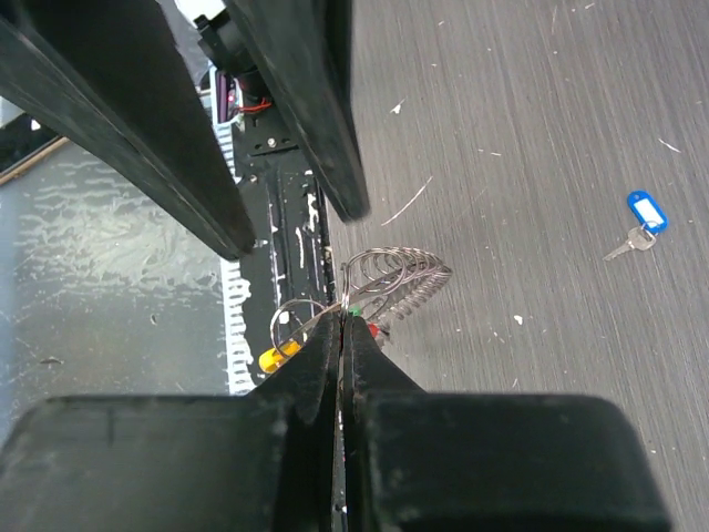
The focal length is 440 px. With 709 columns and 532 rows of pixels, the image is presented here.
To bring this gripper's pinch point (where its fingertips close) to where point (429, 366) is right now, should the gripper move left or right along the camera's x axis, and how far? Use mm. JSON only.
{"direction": "right", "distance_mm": 88}

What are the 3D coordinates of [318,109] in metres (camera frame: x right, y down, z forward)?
(-0.006, -0.031, 0.083)

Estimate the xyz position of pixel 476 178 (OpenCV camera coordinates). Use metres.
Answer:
(0.143, -0.103, 0.485)

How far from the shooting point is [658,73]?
0.465m

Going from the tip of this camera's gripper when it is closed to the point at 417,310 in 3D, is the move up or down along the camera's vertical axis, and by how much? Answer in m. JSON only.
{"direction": "down", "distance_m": 0.026}

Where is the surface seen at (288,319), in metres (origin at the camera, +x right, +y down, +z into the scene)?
(-0.069, 0.056, 0.501)

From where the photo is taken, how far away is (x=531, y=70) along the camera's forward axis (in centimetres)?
49.3

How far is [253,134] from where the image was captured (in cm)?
54.3

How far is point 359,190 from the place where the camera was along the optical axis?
9.8 centimetres

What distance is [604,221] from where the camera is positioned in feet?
1.480

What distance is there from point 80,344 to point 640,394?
640mm

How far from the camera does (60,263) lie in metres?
0.575

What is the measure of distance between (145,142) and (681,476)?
1.704 ft

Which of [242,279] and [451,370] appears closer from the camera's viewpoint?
[451,370]

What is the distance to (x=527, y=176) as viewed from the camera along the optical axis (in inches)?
18.68

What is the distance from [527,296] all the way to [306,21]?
43.4 centimetres

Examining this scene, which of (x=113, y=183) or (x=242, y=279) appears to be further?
(x=113, y=183)

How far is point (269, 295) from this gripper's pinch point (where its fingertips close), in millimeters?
372

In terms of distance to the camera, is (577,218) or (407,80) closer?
(577,218)

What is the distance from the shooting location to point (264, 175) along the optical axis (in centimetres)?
53.6

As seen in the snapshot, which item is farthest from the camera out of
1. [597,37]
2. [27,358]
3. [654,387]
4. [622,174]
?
[27,358]

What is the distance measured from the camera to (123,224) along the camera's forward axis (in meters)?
0.566

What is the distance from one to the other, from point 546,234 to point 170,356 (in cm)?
45.3

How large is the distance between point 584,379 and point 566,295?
0.280 feet

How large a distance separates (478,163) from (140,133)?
45.4cm

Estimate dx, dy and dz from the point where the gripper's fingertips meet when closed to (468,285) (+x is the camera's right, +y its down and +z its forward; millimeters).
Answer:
(131, -2, 319)

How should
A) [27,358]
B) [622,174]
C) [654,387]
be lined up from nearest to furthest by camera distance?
[654,387], [622,174], [27,358]
